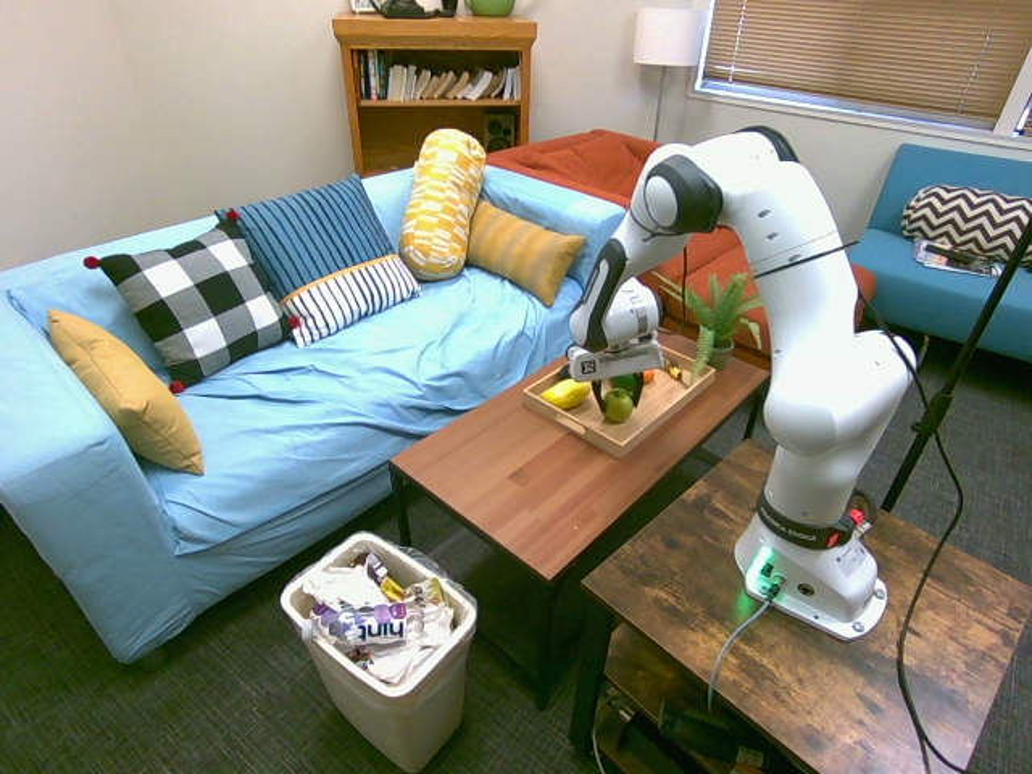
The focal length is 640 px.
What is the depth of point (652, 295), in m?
1.212
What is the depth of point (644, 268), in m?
1.065
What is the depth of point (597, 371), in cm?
137.9
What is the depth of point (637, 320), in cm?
119.7
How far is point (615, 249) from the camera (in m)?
1.062
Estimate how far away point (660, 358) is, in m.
1.374
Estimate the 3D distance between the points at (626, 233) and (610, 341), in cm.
21.4
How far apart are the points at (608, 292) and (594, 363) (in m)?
0.289
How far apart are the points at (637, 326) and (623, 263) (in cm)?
17.9
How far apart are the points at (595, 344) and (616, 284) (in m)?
0.140
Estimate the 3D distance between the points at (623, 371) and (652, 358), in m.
0.067
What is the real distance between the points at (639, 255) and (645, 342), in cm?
32.5
